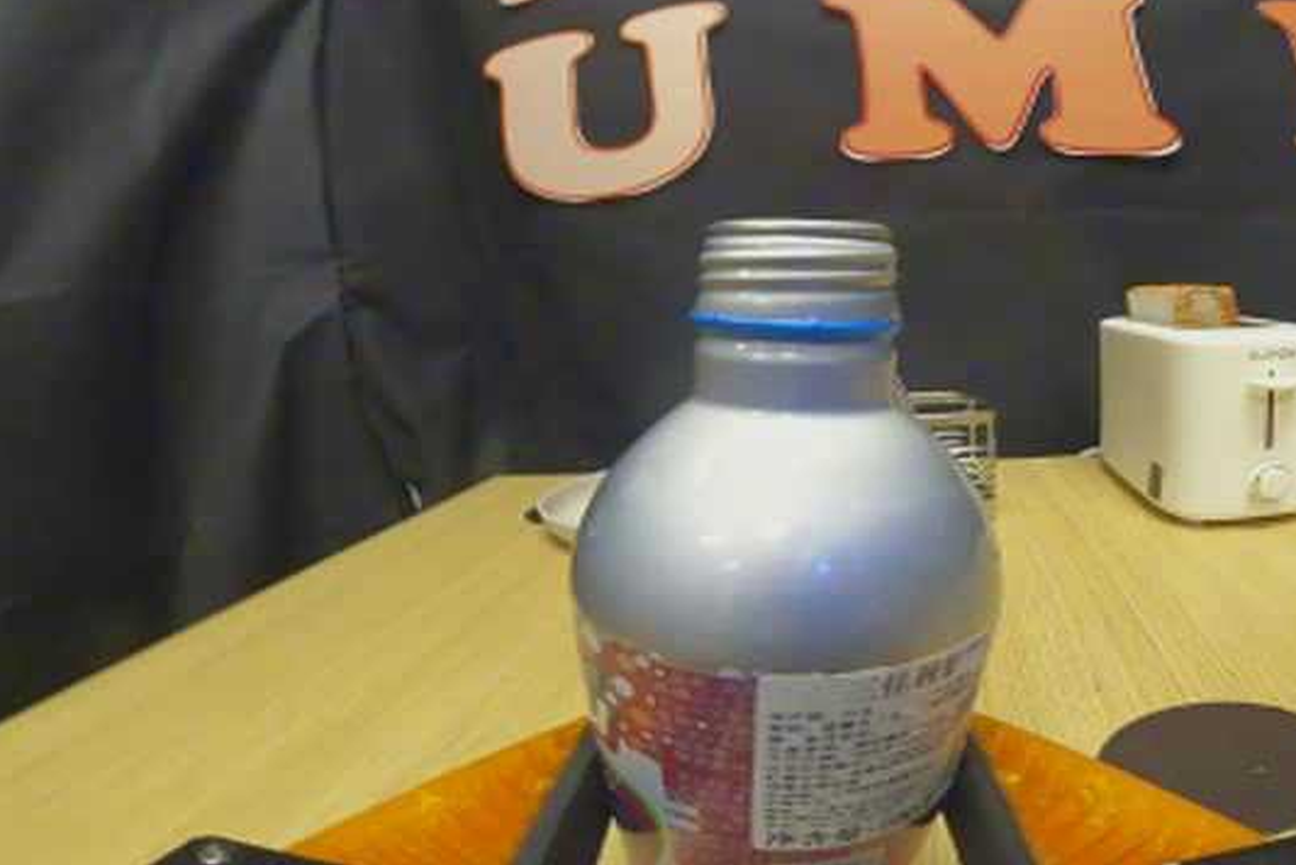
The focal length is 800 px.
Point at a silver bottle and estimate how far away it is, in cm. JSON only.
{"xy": [783, 561], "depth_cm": 9.8}
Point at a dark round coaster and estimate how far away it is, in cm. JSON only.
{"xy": [1248, 756], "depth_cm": 23.4}
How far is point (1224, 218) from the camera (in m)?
0.698
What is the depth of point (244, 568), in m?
0.821
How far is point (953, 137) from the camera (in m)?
0.749
